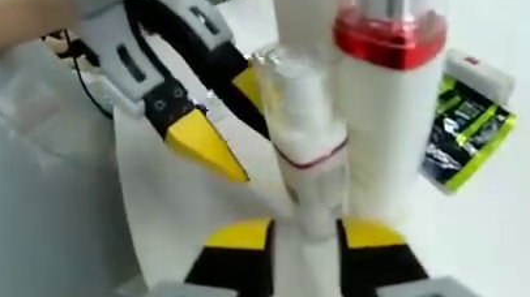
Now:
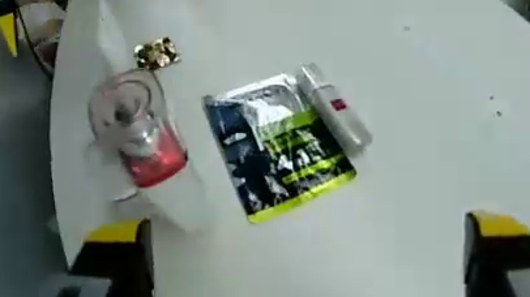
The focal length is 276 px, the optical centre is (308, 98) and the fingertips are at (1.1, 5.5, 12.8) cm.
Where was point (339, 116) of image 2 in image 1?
[480, 70]
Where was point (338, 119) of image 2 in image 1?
[480, 72]
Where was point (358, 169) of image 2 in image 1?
[514, 113]
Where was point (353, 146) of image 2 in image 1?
[503, 92]
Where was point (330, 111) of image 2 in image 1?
[469, 68]
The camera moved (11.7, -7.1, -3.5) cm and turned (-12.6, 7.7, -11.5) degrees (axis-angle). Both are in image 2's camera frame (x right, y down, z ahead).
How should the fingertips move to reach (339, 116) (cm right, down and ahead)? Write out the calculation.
Same point in image 1: (480, 70)
Lens distortion: too large to triangulate
Depth ≈ 28.7 cm
Right of the camera = (x − centre x) × depth / focal length = (339 − 308) × 28.7 / 276 = 3.2 cm
Down from the camera = (y − centre y) × depth / focal length = (116 − 98) × 28.7 / 276 = 1.9 cm
From the fingertips = (right, down, depth) − fingertips = (3.2, 1.9, 28.7) − (1.1, 5.5, 12.8) = (2.1, -3.6, 15.9) cm
Would the fingertips close on that exact spot? no
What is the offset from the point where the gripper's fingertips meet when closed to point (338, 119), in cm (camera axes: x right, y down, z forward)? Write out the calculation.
Same point in image 1: (480, 72)
Lens distortion: too large to triangulate
Depth ≈ 28.7 cm
Right of the camera = (x − centre x) × depth / focal length = (338 − 308) × 28.7 / 276 = 3.1 cm
Down from the camera = (y − centre y) × depth / focal length = (119 − 98) × 28.7 / 276 = 2.2 cm
From the fingertips = (right, down, depth) − fingertips = (3.1, 2.2, 28.7) − (1.1, 5.5, 12.8) = (2.0, -3.3, 15.9) cm
Would the fingertips close on that exact spot? no
